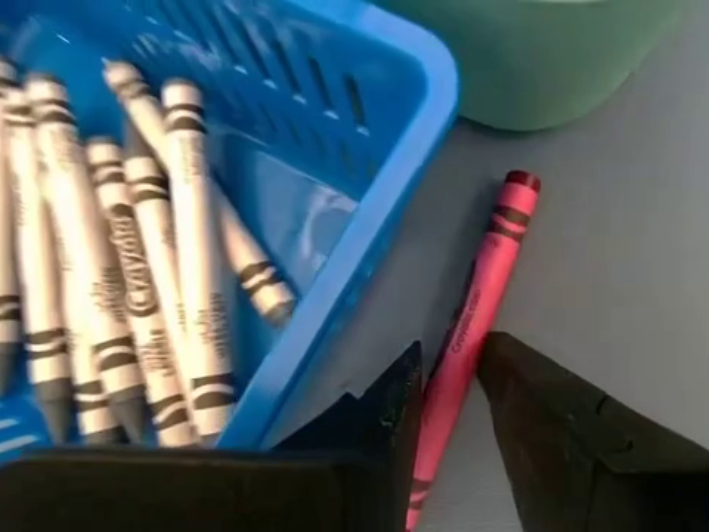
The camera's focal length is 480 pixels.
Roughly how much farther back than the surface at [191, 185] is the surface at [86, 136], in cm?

2.3 centimeters

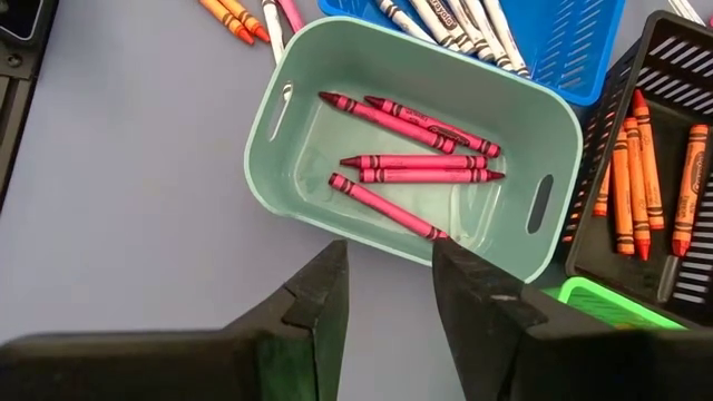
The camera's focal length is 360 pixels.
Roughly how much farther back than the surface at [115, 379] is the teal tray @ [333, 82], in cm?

18.9 centimeters

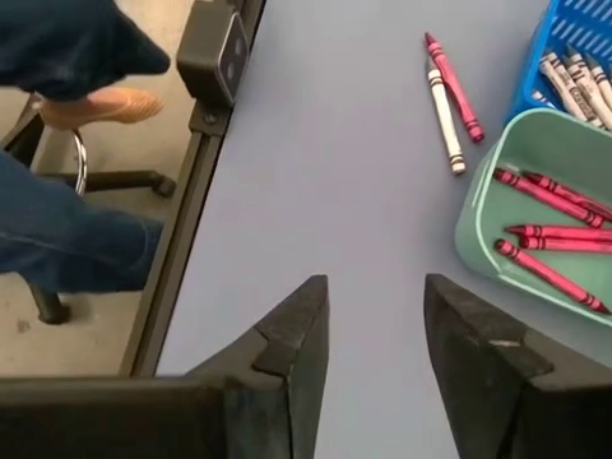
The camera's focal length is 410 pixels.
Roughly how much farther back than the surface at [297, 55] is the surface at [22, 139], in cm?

70.1 centimeters

